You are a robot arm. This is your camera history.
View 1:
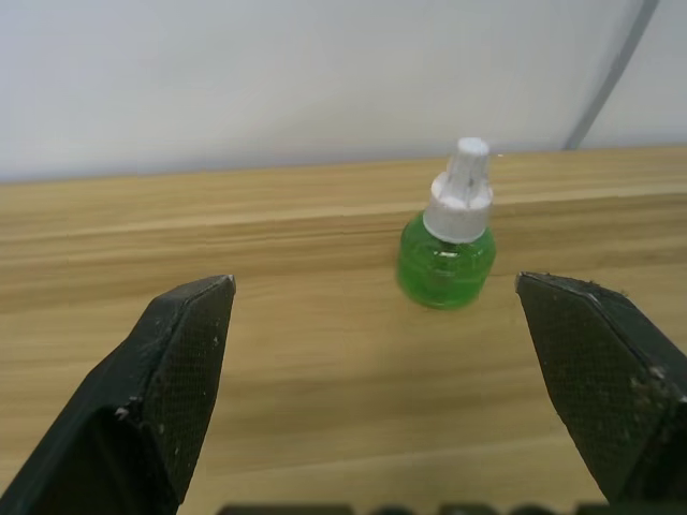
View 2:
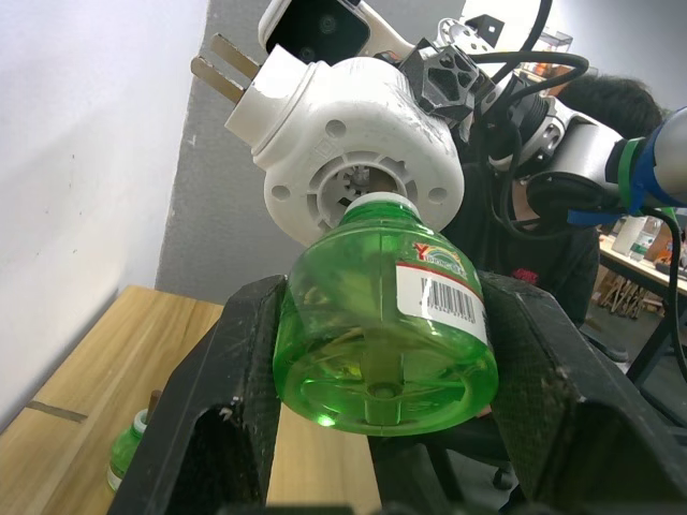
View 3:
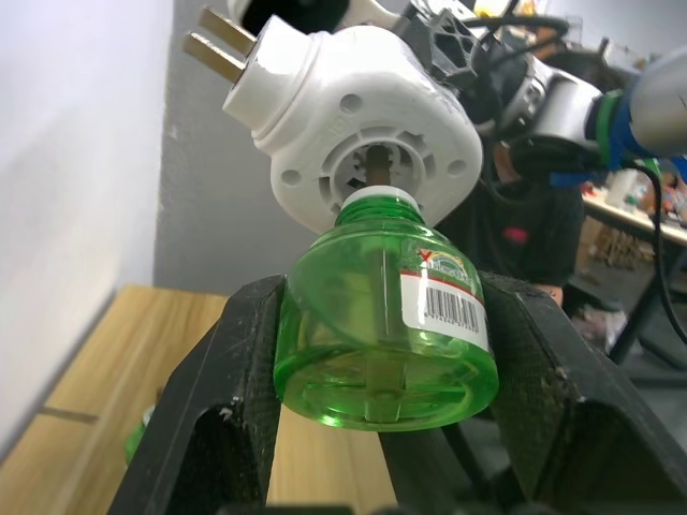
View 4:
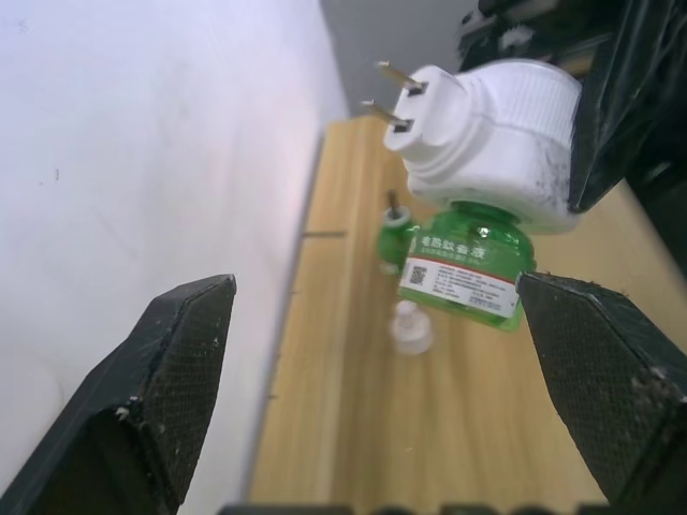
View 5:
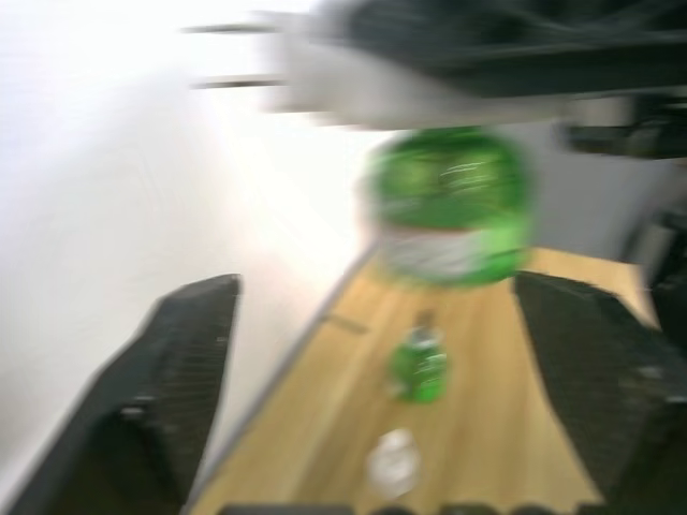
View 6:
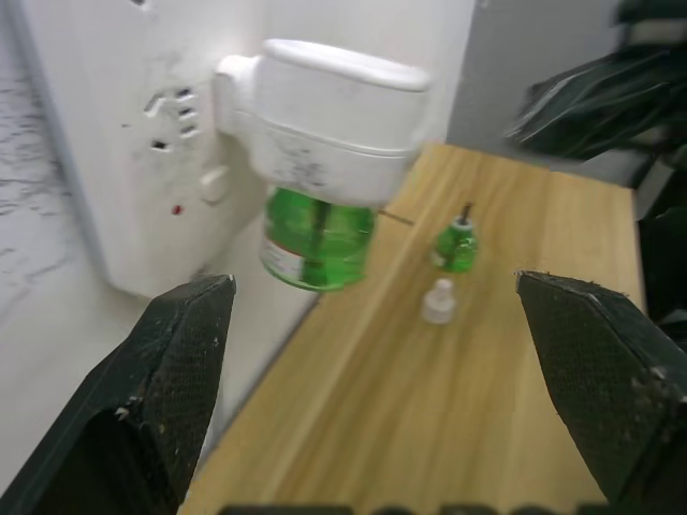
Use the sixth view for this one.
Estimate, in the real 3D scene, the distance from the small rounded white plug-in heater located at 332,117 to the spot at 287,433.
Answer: roughly 25.0 centimetres
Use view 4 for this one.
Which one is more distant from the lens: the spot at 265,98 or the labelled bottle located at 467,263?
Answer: the spot at 265,98
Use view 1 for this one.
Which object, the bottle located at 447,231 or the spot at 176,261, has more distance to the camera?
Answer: the spot at 176,261
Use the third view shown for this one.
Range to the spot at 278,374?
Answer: roughly 7.3 centimetres
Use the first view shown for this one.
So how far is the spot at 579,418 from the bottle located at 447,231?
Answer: roughly 10.9 centimetres
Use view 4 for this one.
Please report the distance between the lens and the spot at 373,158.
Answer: roughly 49.0 centimetres
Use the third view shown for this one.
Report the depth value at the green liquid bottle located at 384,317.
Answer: roughly 6.7 centimetres
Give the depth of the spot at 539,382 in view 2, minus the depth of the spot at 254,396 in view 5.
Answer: -24.2 centimetres
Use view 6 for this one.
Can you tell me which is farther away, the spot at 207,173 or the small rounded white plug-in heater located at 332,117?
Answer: the spot at 207,173
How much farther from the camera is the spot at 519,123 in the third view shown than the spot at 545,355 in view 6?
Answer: 20.9 centimetres
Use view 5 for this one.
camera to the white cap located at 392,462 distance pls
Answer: roughly 26.5 centimetres
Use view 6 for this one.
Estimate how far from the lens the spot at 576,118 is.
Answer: roughly 12.1 centimetres
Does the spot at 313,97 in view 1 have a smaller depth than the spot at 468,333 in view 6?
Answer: yes
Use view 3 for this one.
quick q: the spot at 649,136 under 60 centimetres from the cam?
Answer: yes
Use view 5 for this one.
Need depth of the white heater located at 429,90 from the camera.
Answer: roughly 7.6 centimetres
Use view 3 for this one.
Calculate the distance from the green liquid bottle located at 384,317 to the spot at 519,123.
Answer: roughly 28.2 centimetres
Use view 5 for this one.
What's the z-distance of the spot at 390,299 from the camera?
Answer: roughly 42.0 centimetres
